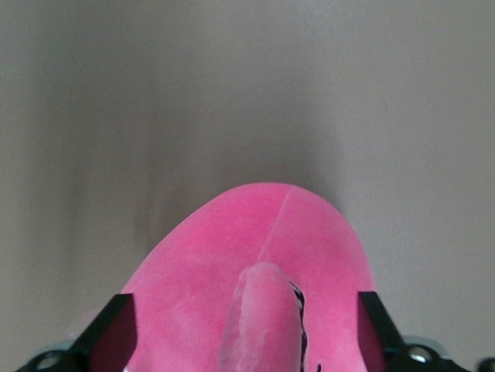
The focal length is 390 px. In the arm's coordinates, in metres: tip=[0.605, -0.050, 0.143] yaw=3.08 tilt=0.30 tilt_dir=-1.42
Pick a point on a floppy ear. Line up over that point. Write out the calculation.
Floppy ear: pixel (262, 328)
Spot straight below the gripper: (252, 291)
Offset right in the image ≈ 0.005 m
Offset up in the image ≈ -0.016 m
Image right, in the arm's axes = (cos(yaw), sin(yaw)) = (cos(3.08), sin(3.08)) = (-0.998, 0.062)
Image up, in the arm's axes = (-sin(yaw), cos(yaw)) = (-0.062, -0.998)
Move = offset right × image right + offset up × image up = 0.005 × (-0.998, 0.062) + (-0.016) × (-0.062, -0.998) = (-0.004, 0.016) m
Goal = tip + move = (0.605, -0.050) + (-0.004, 0.016) = (0.601, -0.034) m
Distance to move = √((-0.004)² + 0.016²) = 0.016 m
Lined up to begin with (within 0.02 m)? 0.016 < 0.02, so yes
